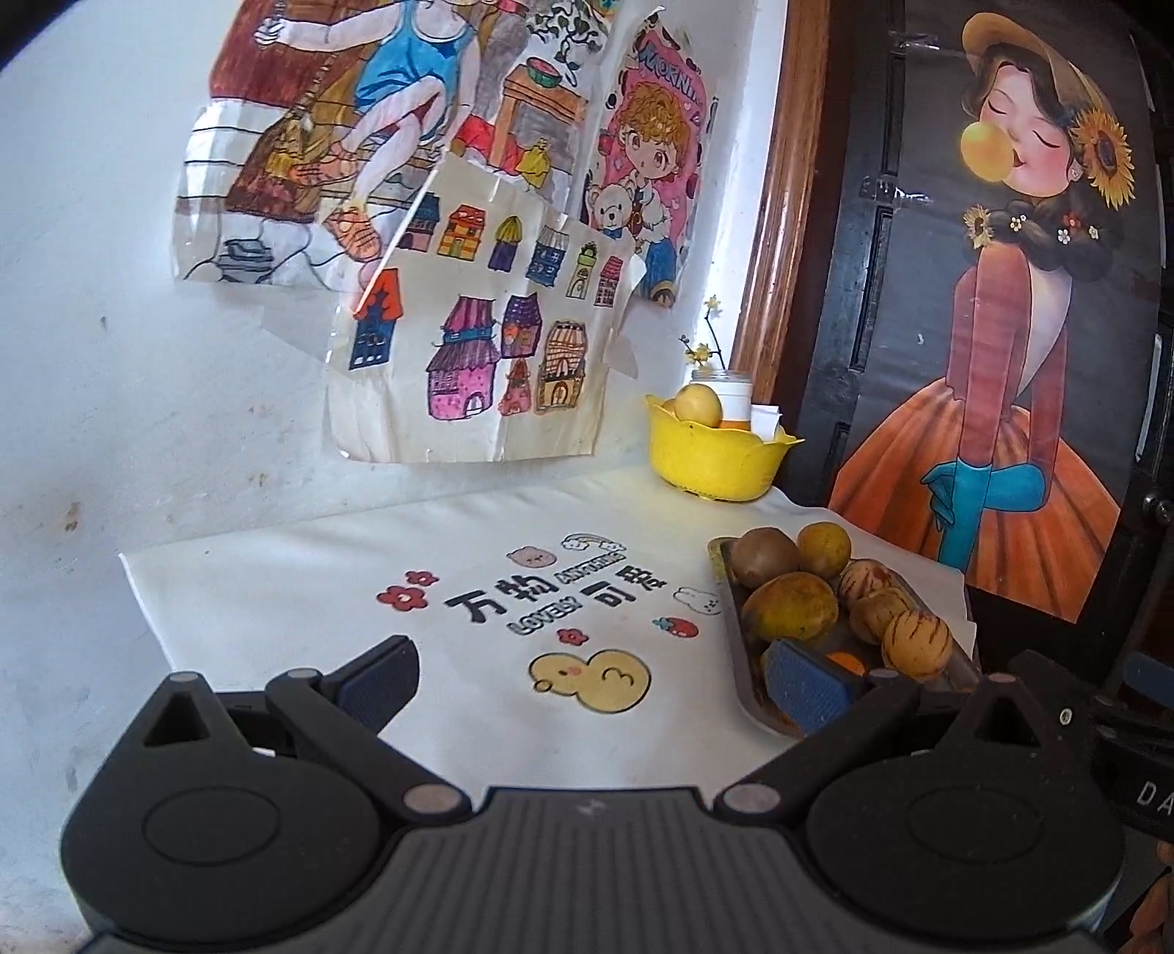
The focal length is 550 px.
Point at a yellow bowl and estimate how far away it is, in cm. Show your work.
Location: (706, 461)
Endpoints: (650, 439), (777, 470)
Size in pixels = sqrt((777 - 650)**2 + (470 - 439)**2) = 131 px
True size ~ 16.6 cm
Depth = focal length * true size / size in pixels = 550 * 16.6 / 131 = 69.7 cm
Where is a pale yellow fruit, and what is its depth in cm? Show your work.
Location: (698, 405)
Endpoints: (674, 398), (721, 409)
Size in pixels = sqrt((721 - 674)**2 + (409 - 398)**2) = 48 px
True size ~ 5.7 cm
Depth = focal length * true size / size in pixels = 550 * 5.7 / 48 = 65.3 cm
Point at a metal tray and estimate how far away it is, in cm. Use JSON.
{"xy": [960, 677], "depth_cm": 31.9}
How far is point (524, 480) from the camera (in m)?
0.587
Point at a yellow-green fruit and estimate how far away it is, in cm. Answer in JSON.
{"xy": [797, 604], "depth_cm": 32.9}
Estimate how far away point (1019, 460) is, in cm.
75.1
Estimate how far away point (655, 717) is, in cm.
26.1
